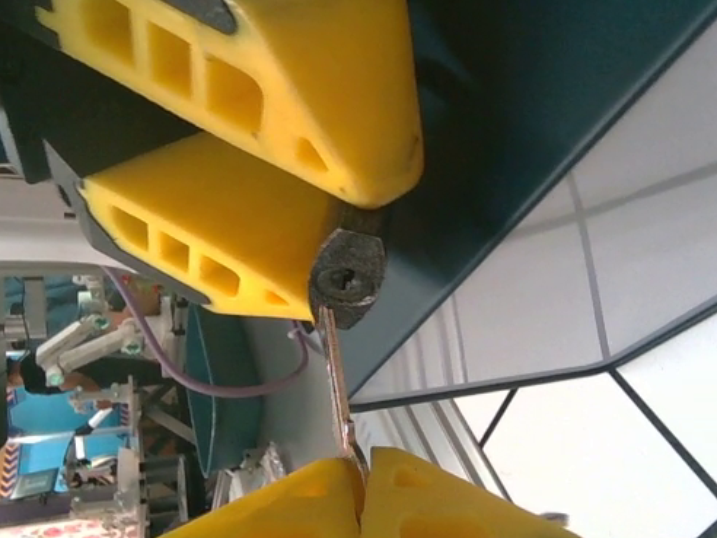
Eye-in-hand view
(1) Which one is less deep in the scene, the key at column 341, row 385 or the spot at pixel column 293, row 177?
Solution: The key at column 341, row 385
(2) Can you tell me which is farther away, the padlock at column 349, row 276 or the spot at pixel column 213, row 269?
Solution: The spot at pixel column 213, row 269
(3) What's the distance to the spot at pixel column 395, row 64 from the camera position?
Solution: 9 centimeters
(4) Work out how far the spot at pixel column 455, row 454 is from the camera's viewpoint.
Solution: 34 centimeters
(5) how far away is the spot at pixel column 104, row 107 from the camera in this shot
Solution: 14 centimeters
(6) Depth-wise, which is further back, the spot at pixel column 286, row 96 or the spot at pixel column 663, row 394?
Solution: The spot at pixel column 663, row 394
